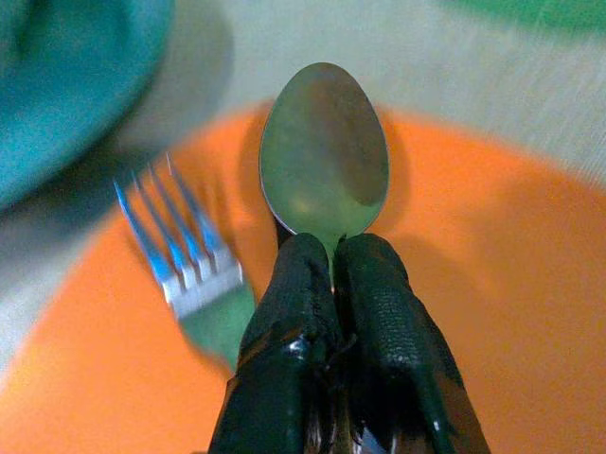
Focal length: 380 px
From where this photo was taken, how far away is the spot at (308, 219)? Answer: 12.2 cm
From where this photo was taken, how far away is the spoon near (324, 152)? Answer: 13.1 cm
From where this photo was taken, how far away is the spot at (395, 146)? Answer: 13.9 cm
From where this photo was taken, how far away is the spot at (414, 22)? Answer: 18.5 cm
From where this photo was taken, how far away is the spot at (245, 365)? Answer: 6.3 cm
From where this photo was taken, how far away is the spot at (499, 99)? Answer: 15.6 cm
